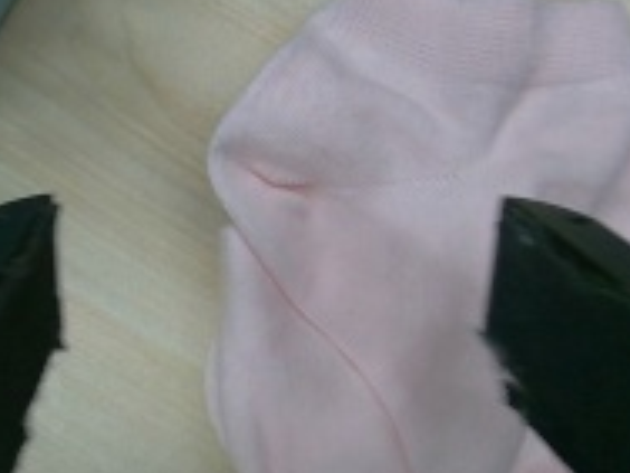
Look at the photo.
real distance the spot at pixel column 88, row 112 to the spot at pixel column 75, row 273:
4.0 cm
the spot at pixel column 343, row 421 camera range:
17.2 cm
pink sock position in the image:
column 437, row 236
